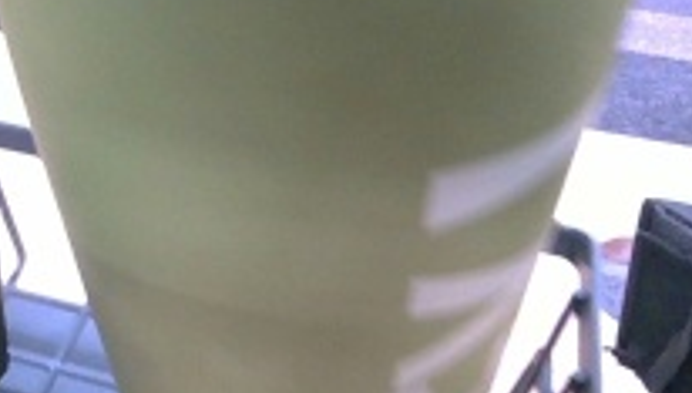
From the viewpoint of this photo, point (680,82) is 1471 mm away.
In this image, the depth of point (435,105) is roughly 64 mm.
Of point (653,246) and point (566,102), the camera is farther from point (653,246).
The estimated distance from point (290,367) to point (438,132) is 36 mm.
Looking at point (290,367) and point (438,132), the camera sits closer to point (438,132).
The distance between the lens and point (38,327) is 207 mm.
